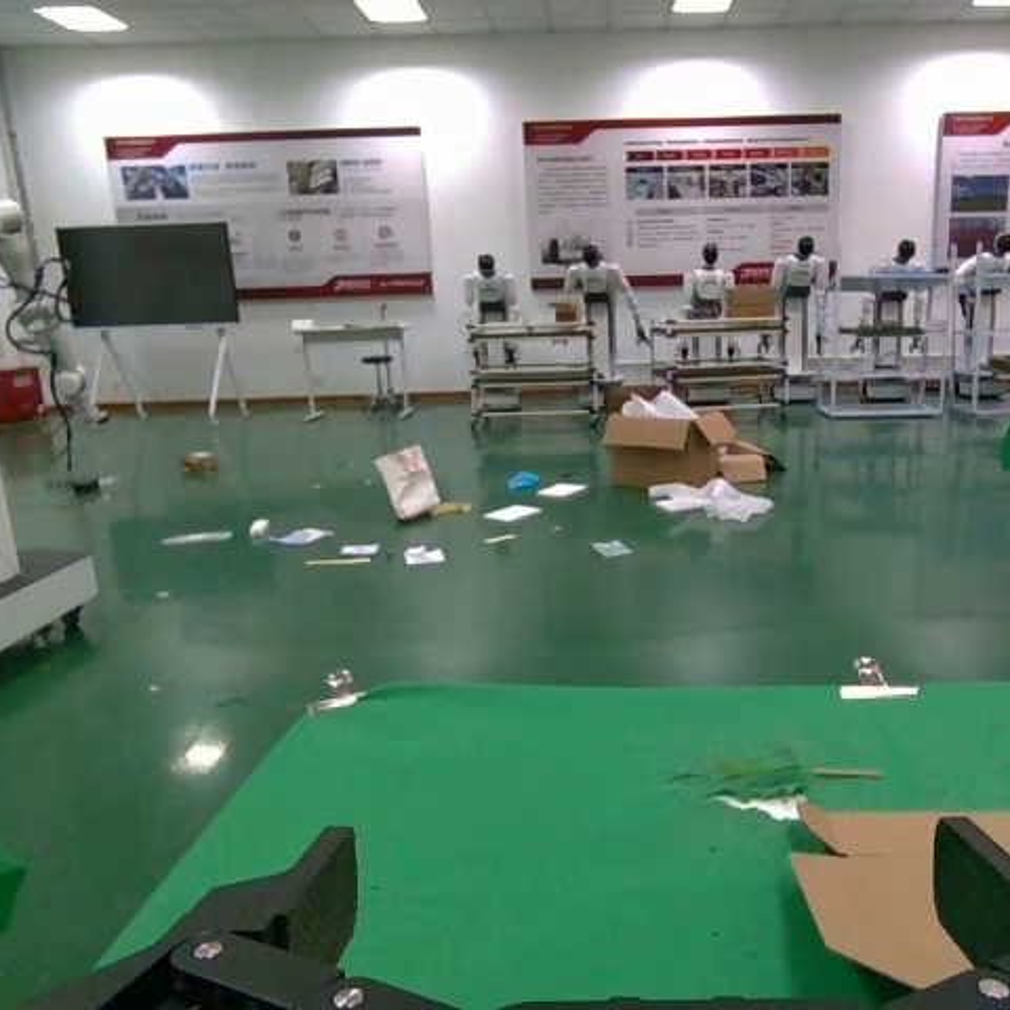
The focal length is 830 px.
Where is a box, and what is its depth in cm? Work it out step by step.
Position in the image: (653, 451)
Endpoints: (611, 451), (716, 449)
Apparent span = √((716 − 611)² + (451 − 449)²) = 105 px
Real span ≈ 54.3 cm
Distance from the camera = focal length × real span ÷ apparent span = 830 × 54.3 ÷ 105 = 429.2 cm
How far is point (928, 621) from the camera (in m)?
2.672
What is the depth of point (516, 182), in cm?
594.0
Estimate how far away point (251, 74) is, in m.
5.736
